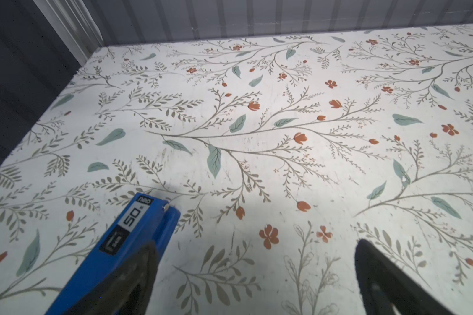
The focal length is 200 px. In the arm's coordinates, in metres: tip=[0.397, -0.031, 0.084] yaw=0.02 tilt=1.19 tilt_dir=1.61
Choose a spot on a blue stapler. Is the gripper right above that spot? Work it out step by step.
Blue stapler: at (137, 237)
Spot straight below the gripper: (258, 279)
Error right in the image ≈ -0.083 m
Error up in the image ≈ 0.020 m
Image right, in the arm's axes = (cos(yaw), sin(yaw)) = (cos(0.02), sin(0.02)) = (1.000, 0.020)
Image up, in the arm's axes = (-sin(yaw), cos(yaw)) = (-0.020, 1.000)
Move = error right · image right + error up · image up = -0.083 · (1.000, 0.020) + 0.020 · (-0.020, 1.000) = (-0.083, 0.018) m
New position = tip + move = (0.397, -0.031) + (-0.083, 0.018) = (0.314, -0.013) m
Distance to move = √((-0.083)² + 0.018²) = 0.085 m
Lined up (within 0.02 m)? 0.085 ≥ 0.02, so no
